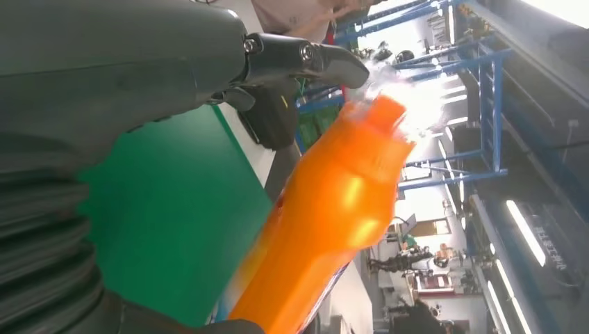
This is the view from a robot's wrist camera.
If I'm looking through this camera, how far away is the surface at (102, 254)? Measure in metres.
Roughly 0.383 m.
